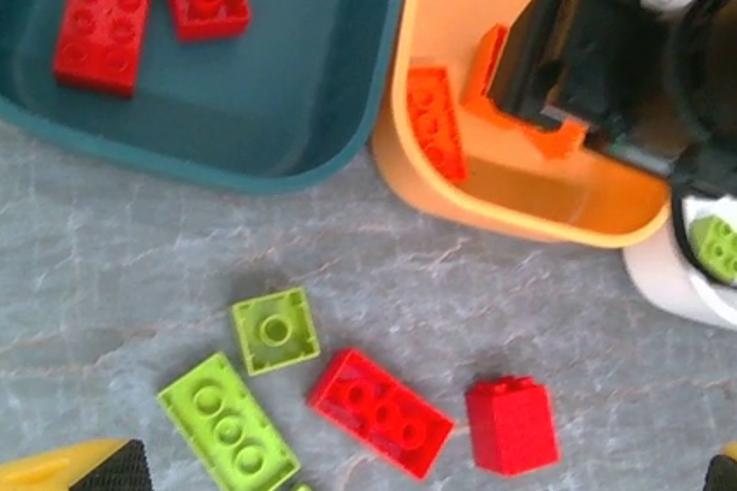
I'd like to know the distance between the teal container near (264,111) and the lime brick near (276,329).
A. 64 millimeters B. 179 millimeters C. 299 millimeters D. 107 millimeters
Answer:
D
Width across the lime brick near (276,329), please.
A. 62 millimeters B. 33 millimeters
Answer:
B
